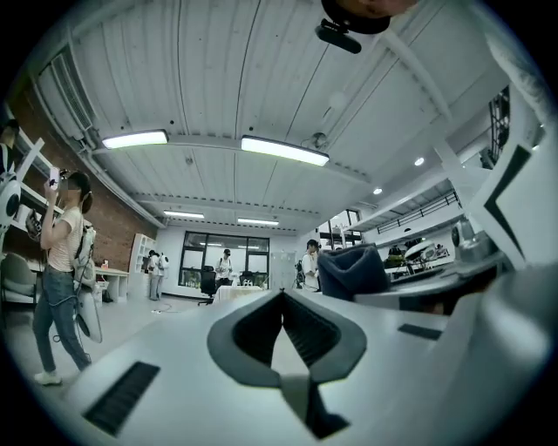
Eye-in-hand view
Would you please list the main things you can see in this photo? I can see a gripper, several people, ceiling lights, windows, chairs, desks and a brick-coloured wall.
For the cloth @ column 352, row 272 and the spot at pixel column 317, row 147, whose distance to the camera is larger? spot at pixel column 317, row 147
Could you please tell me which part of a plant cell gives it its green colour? Chloroplasts give plant cells their green colour, because they contain chlorophyll.
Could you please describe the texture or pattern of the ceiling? The ceiling is pale, with long parallel ridges or seams running along its panels.
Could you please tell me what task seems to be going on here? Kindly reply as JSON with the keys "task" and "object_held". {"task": "unclear; the gripper is pointed out across a large room with several people in it", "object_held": null}
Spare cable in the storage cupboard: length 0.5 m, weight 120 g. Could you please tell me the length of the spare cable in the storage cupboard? The spare cable is 0.5 m long.
